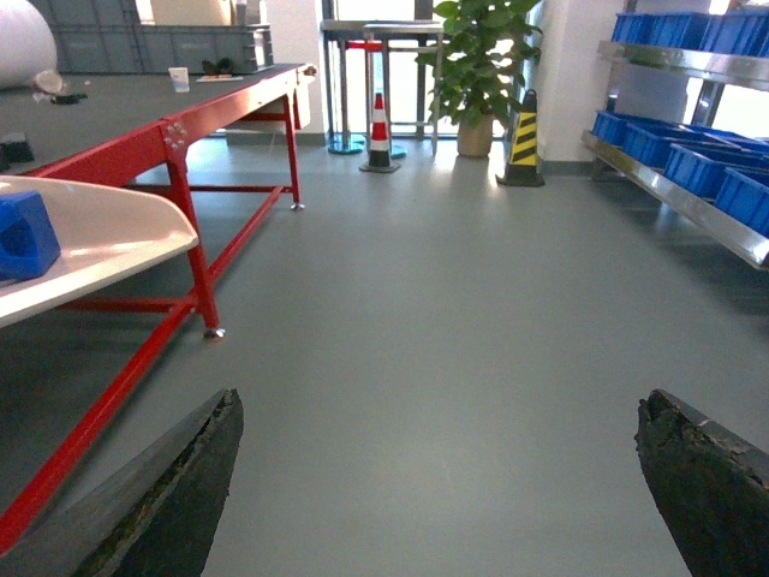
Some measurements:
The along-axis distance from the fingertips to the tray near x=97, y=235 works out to 0.216 m.
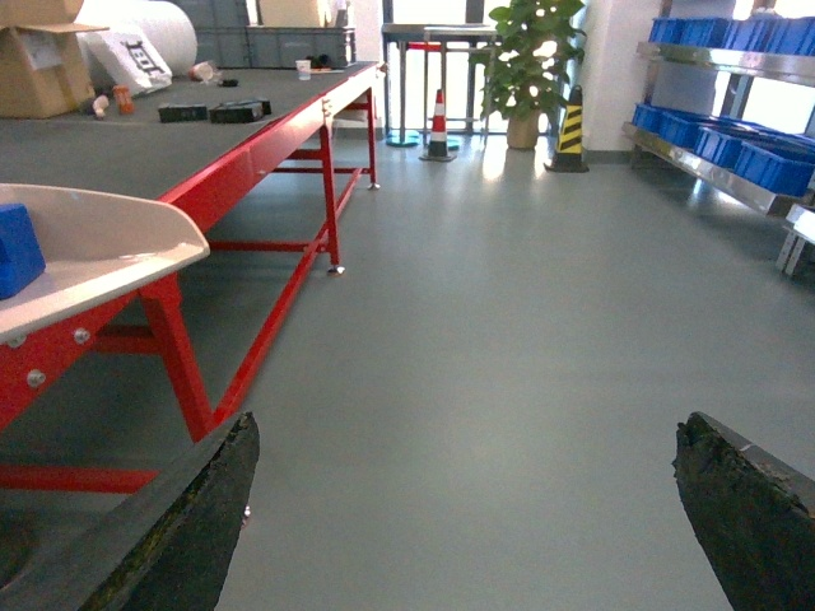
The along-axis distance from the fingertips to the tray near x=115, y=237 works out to 0.225 m.
